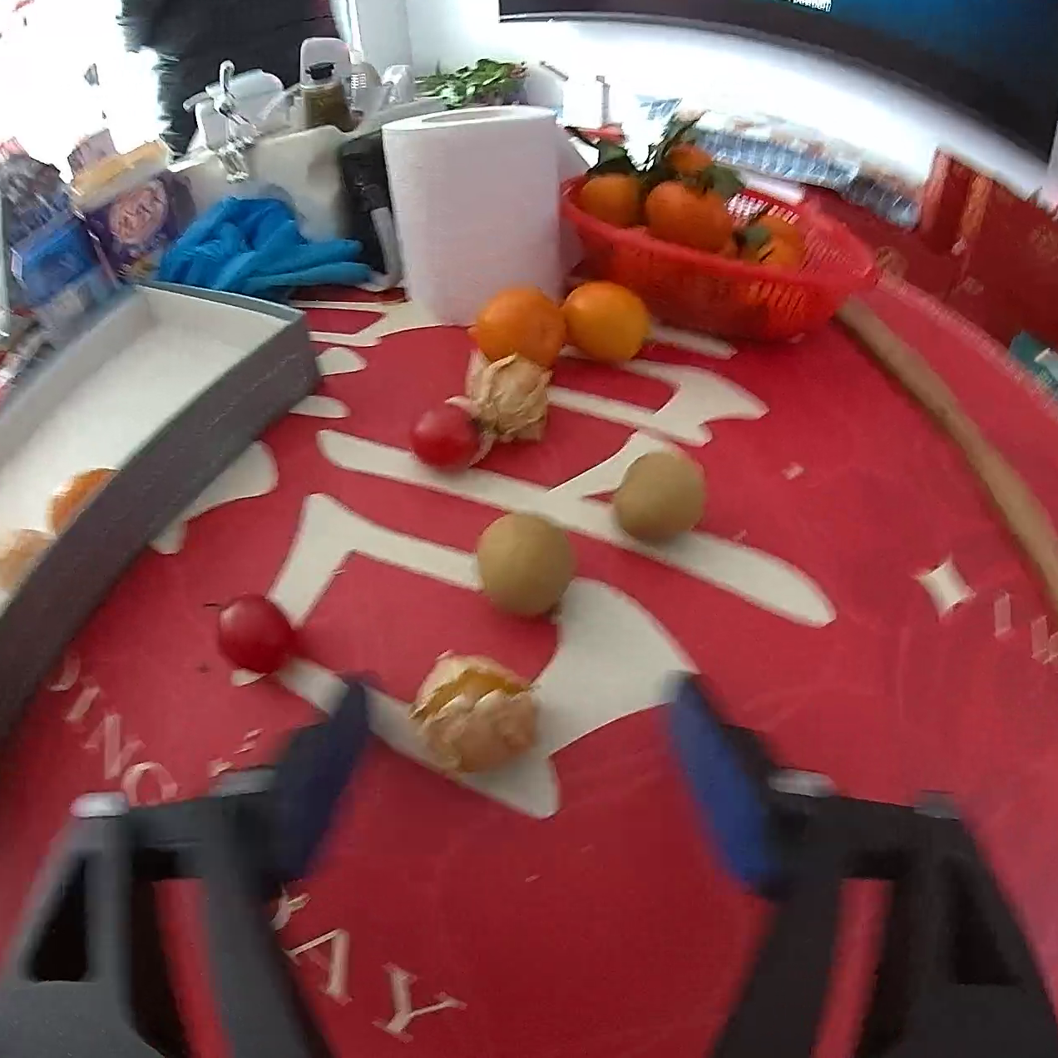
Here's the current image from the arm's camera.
> Suppose the paper roll is moved to where the tan fruit at (x=660, y=496) now sits. Which way does it go in the image, right or left?
right
> If this image had been mistakenly mirrored left-to-right, on which side of the paper roll would the tan fruit at (x=660, y=496) appear, right or left?
left
> Cutting away the image from the bottom up, is the paper roll gone before the tan fruit at (x=660, y=496)?
no
